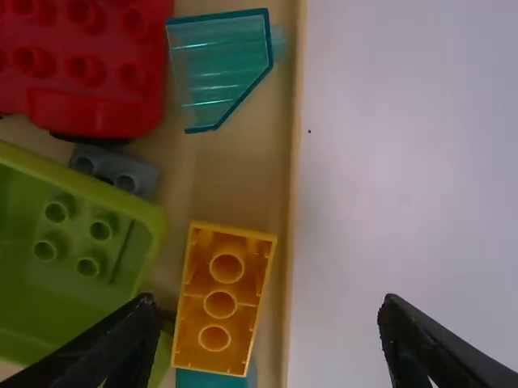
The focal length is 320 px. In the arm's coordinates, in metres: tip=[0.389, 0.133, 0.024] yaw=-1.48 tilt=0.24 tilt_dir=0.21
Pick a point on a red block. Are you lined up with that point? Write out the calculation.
Red block: at (90, 73)
Spot straight below the gripper: (269, 274)
Offset right in the picture ≈ -0.053 m
Offset up in the picture ≈ 0.070 m
Picture right, in the arm's axes = (cos(yaw), sin(yaw)) = (cos(-1.48), sin(-1.48)) = (0.091, -0.996)
Picture up, in the arm's axes = (-sin(yaw), cos(yaw)) = (0.996, 0.091)
Move = offset right × picture right + offset up × picture up = -0.053 × (0.091, -0.996) + 0.070 × (0.996, 0.091) = (0.065, 0.059) m
Target = tip + move = (0.389, 0.133) + (0.065, 0.059) = (0.454, 0.192) m
Length of the move = √(0.065² + 0.059²) = 0.088 m
Lined up (within 0.02 m)? 0.088 ≥ 0.02, so no
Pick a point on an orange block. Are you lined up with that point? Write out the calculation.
Orange block: at (220, 300)
Spot straight below the gripper: (269, 274)
Offset right in the picture ≈ -0.019 m
Offset up in the picture ≈ -0.012 m
Picture right, in the arm's axes = (cos(yaw), sin(yaw)) = (cos(-1.48), sin(-1.48)) = (0.091, -0.996)
Picture up, in the arm's axes = (-sin(yaw), cos(yaw)) = (0.996, 0.091)
Move = offset right × picture right + offset up × picture up = -0.019 × (0.091, -0.996) + (-0.012) × (0.996, 0.091) = (-0.014, 0.018) m
Target = tip + move = (0.389, 0.133) + (-0.014, 0.018) = (0.375, 0.151) m
Length of the move = √((-0.014)² + 0.018²) = 0.023 m
Lined up (within 0.02 m)? 0.023 ≥ 0.02, so no
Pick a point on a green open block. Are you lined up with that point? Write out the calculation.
Green open block: at (48, 259)
Spot straight below the gripper: (269, 274)
Offset right in the picture ≈ -0.086 m
Offset up in the picture ≈ 0.005 m
Picture right, in the arm's axes = (cos(yaw), sin(yaw)) = (cos(-1.48), sin(-1.48)) = (0.091, -0.996)
Picture up, in the arm's axes = (-sin(yaw), cos(yaw)) = (0.996, 0.091)
Move = offset right × picture right + offset up × picture up = -0.086 × (0.091, -0.996) + 0.005 × (0.996, 0.091) = (-0.003, 0.086) m
Target = tip + move = (0.389, 0.133) + (-0.003, 0.086) = (0.386, 0.219) m
Length of the move = √((-0.003)² + 0.086²) = 0.086 m
Lined up (within 0.02 m)? 0.086 ≥ 0.02, so no
